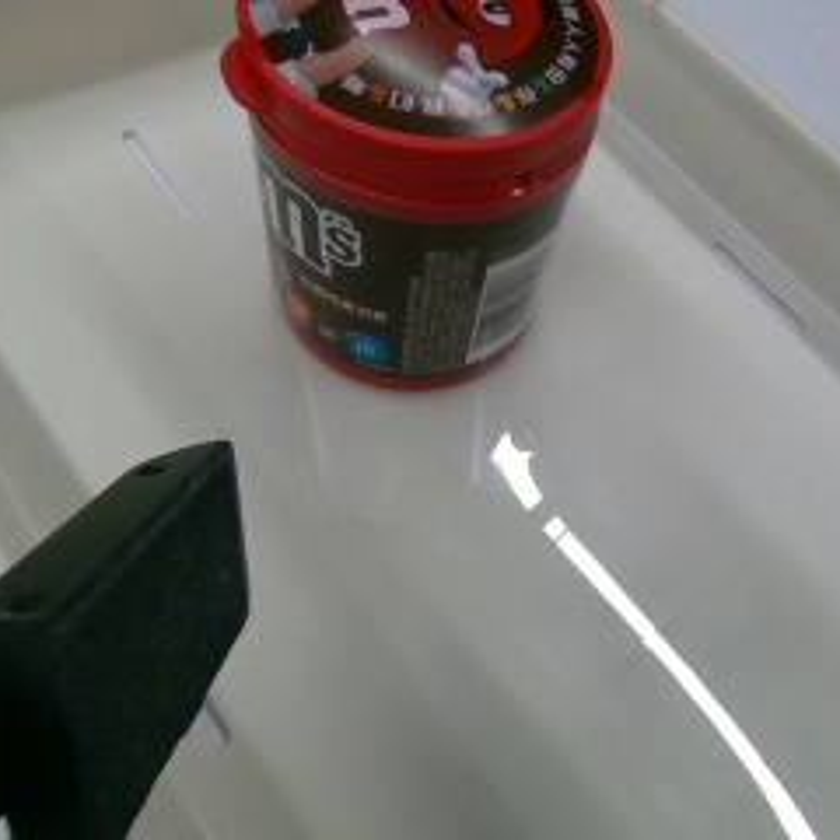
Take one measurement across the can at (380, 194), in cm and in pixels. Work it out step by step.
Physical span ≈ 5.7 cm
Edge pixels: (260, 194), (568, 194)
Span in pixels = 568 − 260 = 308 px
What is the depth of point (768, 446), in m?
0.194
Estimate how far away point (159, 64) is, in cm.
21.6
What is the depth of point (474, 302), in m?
0.153
